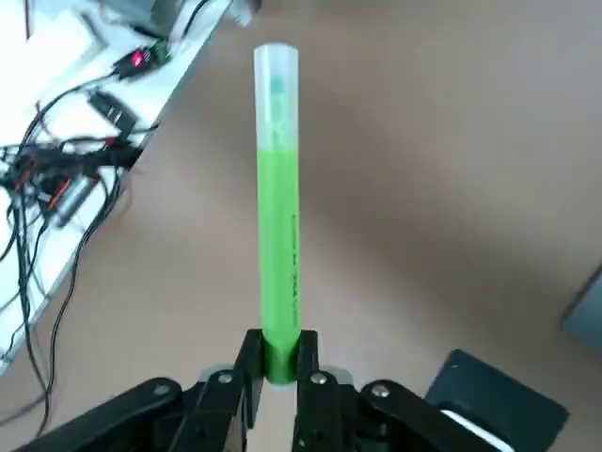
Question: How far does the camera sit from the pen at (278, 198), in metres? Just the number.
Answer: 0.133

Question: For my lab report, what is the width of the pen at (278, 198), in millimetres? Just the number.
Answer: 15

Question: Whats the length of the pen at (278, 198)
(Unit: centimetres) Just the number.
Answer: 12.5

